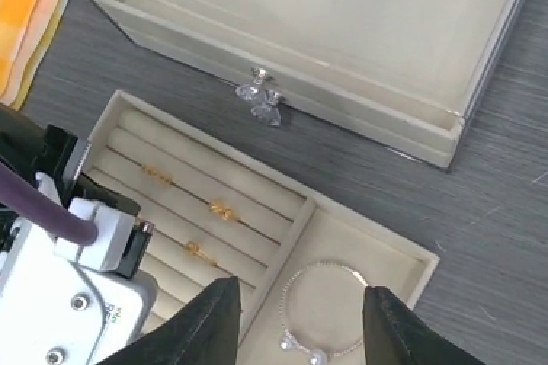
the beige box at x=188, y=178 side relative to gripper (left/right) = Left.
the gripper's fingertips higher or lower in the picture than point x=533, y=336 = Higher.
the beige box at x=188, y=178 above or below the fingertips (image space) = Above.
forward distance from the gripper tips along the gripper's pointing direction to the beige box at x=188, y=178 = 17.3cm.
